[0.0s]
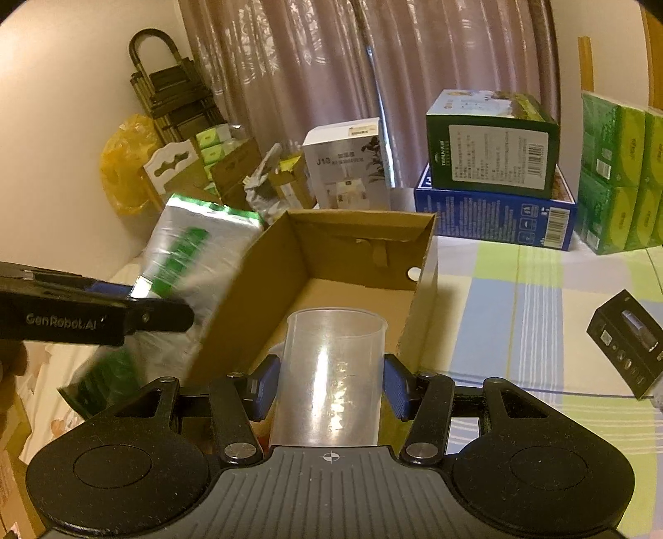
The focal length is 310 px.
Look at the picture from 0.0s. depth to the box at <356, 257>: 43.6 cm
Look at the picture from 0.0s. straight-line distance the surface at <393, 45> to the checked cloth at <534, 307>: 131.2 cm
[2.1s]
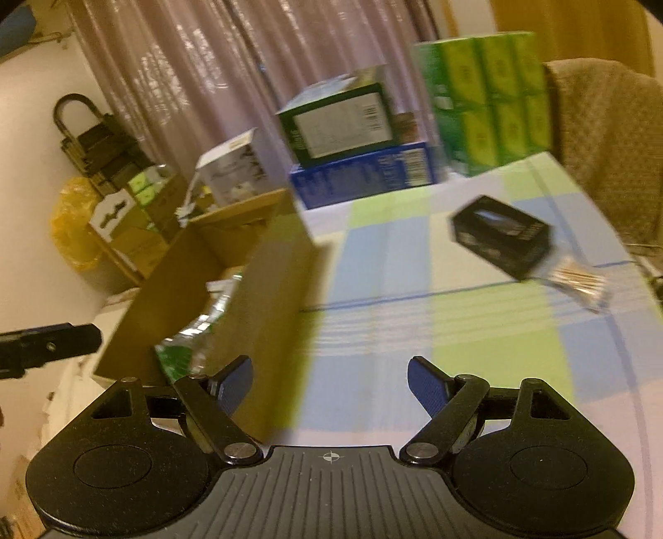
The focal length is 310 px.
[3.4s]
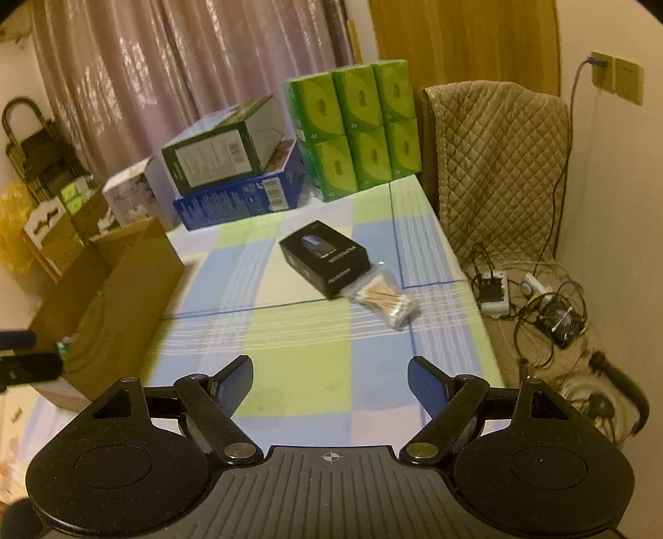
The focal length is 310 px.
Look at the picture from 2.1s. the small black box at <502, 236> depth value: 34.1 cm
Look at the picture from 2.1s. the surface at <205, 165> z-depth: 58.9 cm
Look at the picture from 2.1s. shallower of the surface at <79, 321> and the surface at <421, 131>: The surface at <421, 131>
